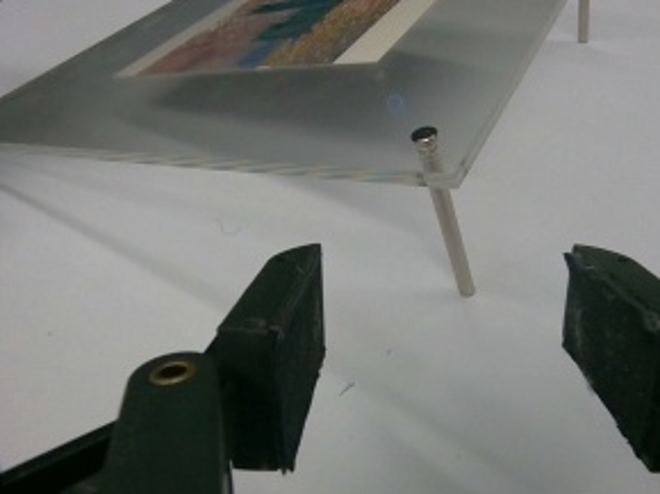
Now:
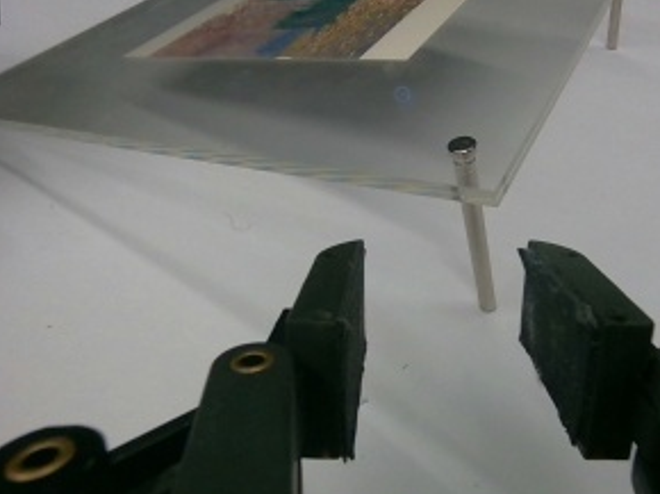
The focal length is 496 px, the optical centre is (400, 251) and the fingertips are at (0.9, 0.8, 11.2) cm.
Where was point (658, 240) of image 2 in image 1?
[630, 220]
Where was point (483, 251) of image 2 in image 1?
[456, 236]
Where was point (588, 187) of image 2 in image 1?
[560, 175]
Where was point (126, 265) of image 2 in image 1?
[120, 272]
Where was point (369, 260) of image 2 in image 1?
[340, 259]
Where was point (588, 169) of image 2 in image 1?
[560, 157]
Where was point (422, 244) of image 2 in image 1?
[401, 236]
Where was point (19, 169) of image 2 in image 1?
[16, 189]
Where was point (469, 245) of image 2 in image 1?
[442, 231]
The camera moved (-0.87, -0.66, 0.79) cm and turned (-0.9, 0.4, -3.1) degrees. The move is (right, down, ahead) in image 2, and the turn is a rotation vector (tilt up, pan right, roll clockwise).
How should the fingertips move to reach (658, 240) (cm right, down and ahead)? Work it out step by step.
Same point in image 1: (630, 220)
Lens distortion: small
Corrected for the turn = (630, 220) rotated by (0.9, -0.4, 3.1) degrees = (628, 225)
Shift in x = 628 − 658 = -30 px
Pixels from centre = 628 − 400 = 228 px
Depth = (focal length × move right − pixels from centre × move ahead) ÷ shift = (496 × (-0.87) − 228 × 0.79) ÷ (-30) = (-431.52 − 180.12) ÷ (-30) = -611.64 ÷ (-30) = 20.4 cm
Right of the camera = (x − centre x) × depth ÷ focal length = (658 − 400) × 20.4 ÷ 496 = 10.6 cm
Down from the camera = (y − centre y) × depth ÷ focal length = (240 − 251) × 20.4 ÷ 496 = -0.5 cm
Offset = (right, down, depth) − fingertips = (10.6, -0.5, 20.4) − (0.9, 0.8, 11.2) = (9.7, -1.3, 9.2) cm
Is that point where the fingertips would close? no
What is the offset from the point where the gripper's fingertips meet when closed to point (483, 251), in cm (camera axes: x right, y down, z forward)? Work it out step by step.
Same point in image 1: (456, 236)
Lens distortion: small
Corrected for the turn = (456, 236) rotated by (0.9, -0.4, 3.1) degrees = (453, 231)
Shift in x = 453 − 483 = -30 px
Pixels from centre = 453 − 400 = 53 px
Depth = (focal length × move right − pixels from centre × move ahead) ÷ shift = (496 × (-0.87) − 53 × 0.79) ÷ (-30) = (-431.52 − 41.87) ÷ (-30) = -473.39 ÷ (-30) = 15.8 cm
Right of the camera = (x − centre x) × depth ÷ focal length = (483 − 400) × 15.8 ÷ 496 = 2.6 cm
Down from the camera = (y − centre y) × depth ÷ focal length = (251 − 251) × 15.8 ÷ 496 = 0.0 cm
Offset = (right, down, depth) − fingertips = (2.6, 0.0, 15.8) − (0.9, 0.8, 11.2) = (1.7, -0.8, 4.6) cm
Is that point where the fingertips would close? no
